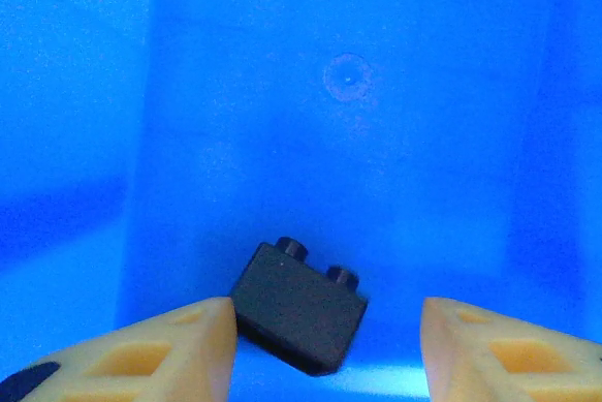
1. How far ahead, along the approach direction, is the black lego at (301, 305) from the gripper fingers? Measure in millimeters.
around 10 millimeters
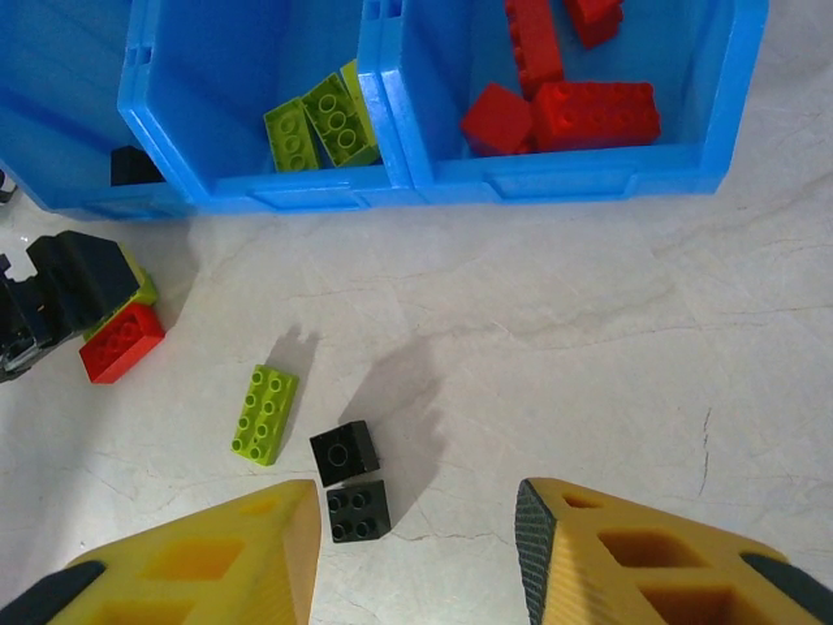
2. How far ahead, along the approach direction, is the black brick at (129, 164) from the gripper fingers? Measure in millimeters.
around 336 millimeters
